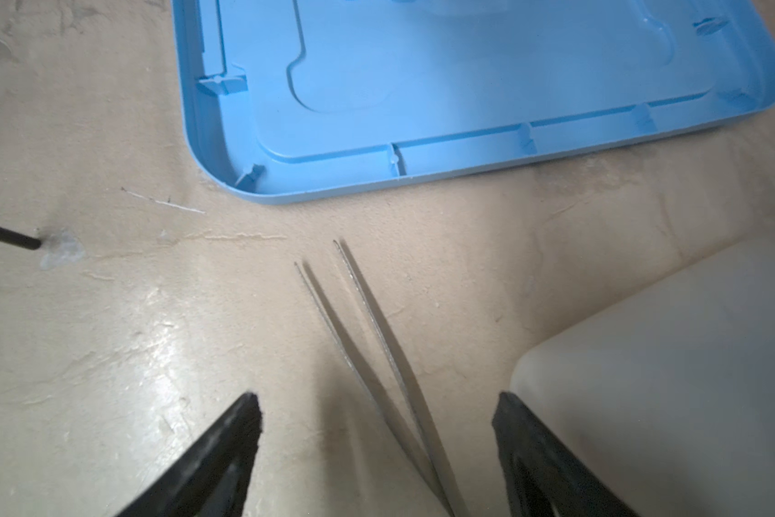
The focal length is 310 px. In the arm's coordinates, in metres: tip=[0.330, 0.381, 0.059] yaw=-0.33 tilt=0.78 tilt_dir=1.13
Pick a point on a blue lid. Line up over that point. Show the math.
Blue lid: pixel (466, 89)
Going straight down, the gripper lands at: (364, 396)
Error right in the image ≈ 0.054 m
Error up in the image ≈ 0.145 m
Image right, in the arm's axes = (cos(yaw), sin(yaw)) = (cos(-0.33), sin(-0.33)) = (0.946, -0.324)
Image up, in the arm's axes = (-sin(yaw), cos(yaw)) = (0.324, 0.946)
Move = error right × image right + error up × image up = 0.054 × (0.946, -0.324) + 0.145 × (0.324, 0.946) = (0.098, 0.120) m
New position = tip + move = (0.330, 0.381) + (0.098, 0.120) = (0.428, 0.501) m
Distance to move = √(0.098² + 0.120²) = 0.155 m
Lined up before the move (within 0.02 m)? 0.155 ≥ 0.02, so no
